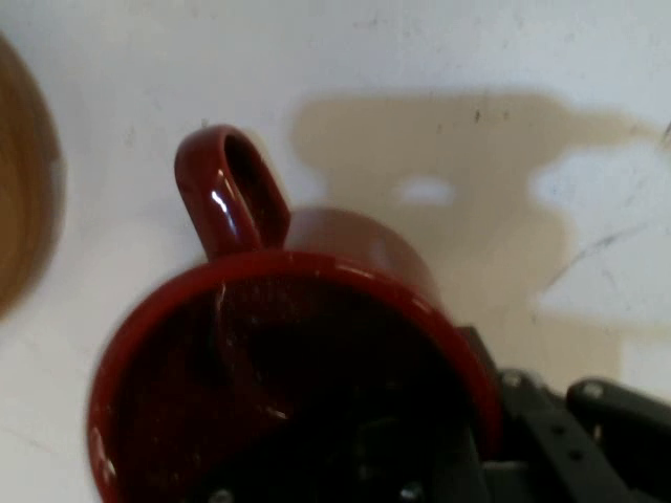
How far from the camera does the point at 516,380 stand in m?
0.141

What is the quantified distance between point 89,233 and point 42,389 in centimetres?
7.0

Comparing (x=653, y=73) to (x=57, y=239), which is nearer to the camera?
(x=653, y=73)

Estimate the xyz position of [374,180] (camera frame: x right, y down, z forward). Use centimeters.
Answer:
(1.4, -2.5, 22.5)

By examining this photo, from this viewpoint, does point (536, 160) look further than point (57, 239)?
No

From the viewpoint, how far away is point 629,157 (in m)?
0.210

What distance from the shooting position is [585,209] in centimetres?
21.6

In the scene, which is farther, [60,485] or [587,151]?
[60,485]

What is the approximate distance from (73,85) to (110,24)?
0.026 meters

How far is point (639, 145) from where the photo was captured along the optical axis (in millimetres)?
209

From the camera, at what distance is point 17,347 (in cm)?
25.9

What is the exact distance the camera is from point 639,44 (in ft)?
0.667

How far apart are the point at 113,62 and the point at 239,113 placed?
0.049m

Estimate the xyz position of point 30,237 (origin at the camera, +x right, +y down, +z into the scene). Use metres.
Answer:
(-0.114, -0.005, 0.240)

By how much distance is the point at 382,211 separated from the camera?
0.226 metres

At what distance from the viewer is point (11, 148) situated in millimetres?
231

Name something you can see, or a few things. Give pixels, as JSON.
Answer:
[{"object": "handle", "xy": [225, 193]}]

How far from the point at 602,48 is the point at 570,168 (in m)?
0.039
